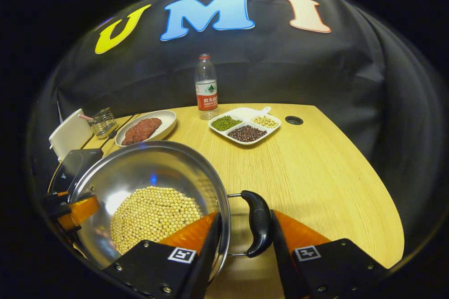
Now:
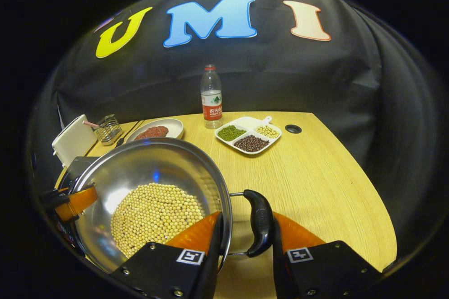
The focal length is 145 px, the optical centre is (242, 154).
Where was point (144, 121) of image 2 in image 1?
[139, 114]
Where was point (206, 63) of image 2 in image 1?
[202, 53]
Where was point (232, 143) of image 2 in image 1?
[226, 133]
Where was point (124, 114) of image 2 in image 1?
[119, 107]
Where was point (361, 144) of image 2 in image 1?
[367, 138]
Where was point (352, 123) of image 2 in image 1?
[356, 117]
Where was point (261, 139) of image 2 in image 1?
[258, 129]
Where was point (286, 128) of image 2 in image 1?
[287, 119]
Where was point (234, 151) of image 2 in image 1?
[228, 142]
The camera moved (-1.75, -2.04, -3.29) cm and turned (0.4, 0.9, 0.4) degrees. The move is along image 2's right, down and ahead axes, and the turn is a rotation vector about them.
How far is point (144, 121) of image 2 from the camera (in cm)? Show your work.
In image 1: (139, 114)
Lens distortion: too large to triangulate
Depth ≈ 51.1 cm
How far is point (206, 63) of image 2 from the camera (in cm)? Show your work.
In image 1: (202, 53)
Lens distortion: too large to triangulate
Depth ≈ 39.1 cm
